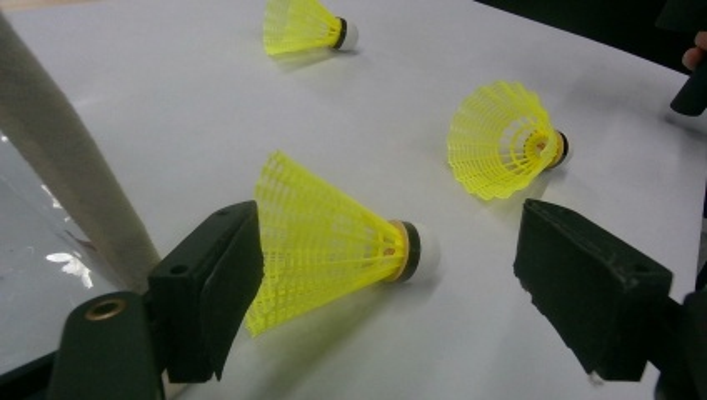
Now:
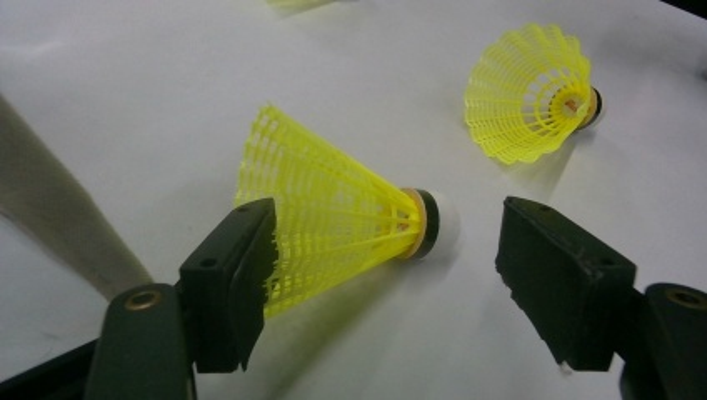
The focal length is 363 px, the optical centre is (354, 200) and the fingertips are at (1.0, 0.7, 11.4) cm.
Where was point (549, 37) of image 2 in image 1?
[515, 91]
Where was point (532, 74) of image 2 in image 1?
[506, 121]
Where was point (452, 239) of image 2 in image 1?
[434, 264]
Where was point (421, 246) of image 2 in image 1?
[405, 270]
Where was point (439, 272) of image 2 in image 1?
[423, 294]
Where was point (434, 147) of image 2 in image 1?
[420, 186]
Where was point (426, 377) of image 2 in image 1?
[412, 387]
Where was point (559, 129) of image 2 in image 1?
[532, 168]
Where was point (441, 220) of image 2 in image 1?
[422, 249]
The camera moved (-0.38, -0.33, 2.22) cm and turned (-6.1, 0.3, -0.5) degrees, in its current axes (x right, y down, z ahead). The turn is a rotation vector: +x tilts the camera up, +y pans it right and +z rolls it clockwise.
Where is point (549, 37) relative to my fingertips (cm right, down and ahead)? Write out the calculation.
Same point in image 1: (515, 91)
Lens distortion: small
Without the rotation = (515, 91) rotated by (6.1, -0.3, 0.5) degrees = (520, 49)
Disparity in x = 520 - 549 = -29 px
Pixels from centre = 520 - 354 = 166 px
Depth = (focal length * move right - pixels from centre * move ahead) / disparity = (363 * (-0.38) - 166 * 2.22) / (-29) = (-137.94 - 368.52) / (-29) = -506.46 / (-29) = 17.5 cm
Right of the camera = (x - centre x) * depth / focal length = (549 - 354) * 17.5 / 363 = 9.4 cm
Down from the camera = (y - centre y) * depth / focal length = (37 - 200) * 17.5 / 363 = -7.9 cm
From the fingertips = (right, down, depth) - fingertips = (9.4, -7.9, 17.5) - (1.0, 0.7, 11.4) = (8.4, -8.6, 6.1) cm
Is that point where the fingertips would close? no
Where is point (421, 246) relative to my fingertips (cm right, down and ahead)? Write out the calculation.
Same point in image 1: (405, 270)
Lens distortion: small
Without the rotation = (405, 270) rotated by (6.1, -0.3, 0.5) degrees = (402, 231)
Disparity in x = 402 - 421 = -19 px
Pixels from centre = 402 - 354 = 48 px
Depth = (focal length * move right - pixels from centre * move ahead) / disparity = (363 * (-0.38) - 48 * 2.22) / (-19) = (-137.94 - 106.56) / (-19) = -244.5 / (-19) = 12.9 cm
Right of the camera = (x - centre x) * depth / focal length = (421 - 354) * 12.9 / 363 = 2.4 cm
Down from the camera = (y - centre y) * depth / focal length = (246 - 200) * 12.9 / 363 = 1.6 cm
From the fingertips = (right, down, depth) - fingertips = (2.4, 1.6, 12.9) - (1.0, 0.7, 11.4) = (1.4, 0.9, 1.5) cm
Is that point where the fingertips would close? maybe
